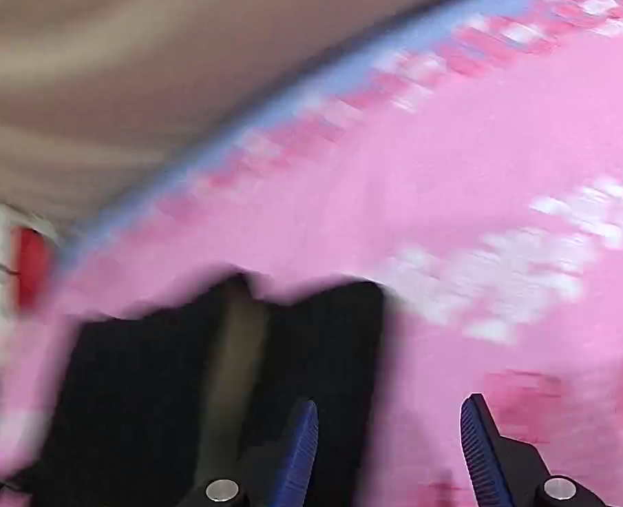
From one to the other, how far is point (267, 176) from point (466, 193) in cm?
23.1

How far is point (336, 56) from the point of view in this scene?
530 mm

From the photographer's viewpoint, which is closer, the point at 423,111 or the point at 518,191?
the point at 518,191

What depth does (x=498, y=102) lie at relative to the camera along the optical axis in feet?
0.922

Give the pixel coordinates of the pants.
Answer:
(334, 426)

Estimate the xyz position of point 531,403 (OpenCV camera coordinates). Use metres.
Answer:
(0.082, 0.056, 0.138)

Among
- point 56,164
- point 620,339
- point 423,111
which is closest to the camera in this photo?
point 620,339

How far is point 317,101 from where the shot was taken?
19.00 inches

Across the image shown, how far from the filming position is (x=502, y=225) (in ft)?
0.668

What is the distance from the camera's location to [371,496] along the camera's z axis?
5.97 inches

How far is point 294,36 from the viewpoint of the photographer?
0.485 metres

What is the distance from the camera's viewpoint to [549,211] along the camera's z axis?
0.190 meters

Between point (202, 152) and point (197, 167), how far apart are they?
44 millimetres

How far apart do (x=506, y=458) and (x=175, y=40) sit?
0.535 metres

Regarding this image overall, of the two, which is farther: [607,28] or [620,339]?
[607,28]

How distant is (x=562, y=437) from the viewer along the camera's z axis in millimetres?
121

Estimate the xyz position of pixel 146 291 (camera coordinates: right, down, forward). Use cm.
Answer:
(-17.6, 3.6, 42.8)

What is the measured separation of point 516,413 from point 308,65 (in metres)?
0.526
